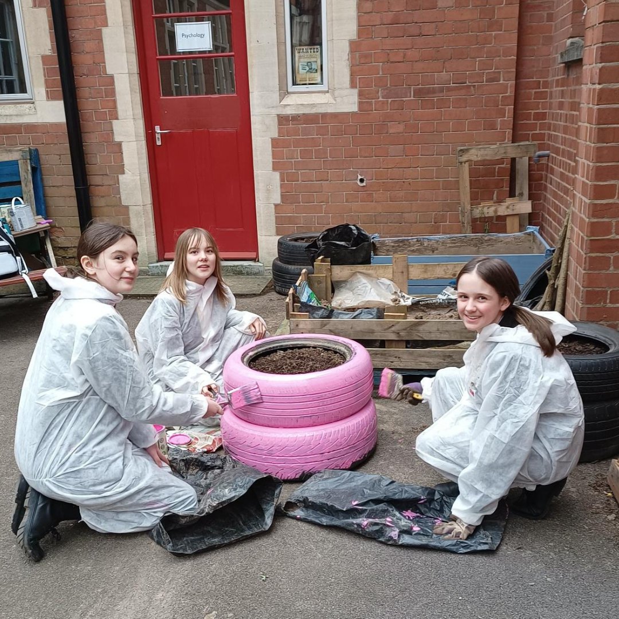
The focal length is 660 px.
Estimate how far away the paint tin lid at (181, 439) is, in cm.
399.0
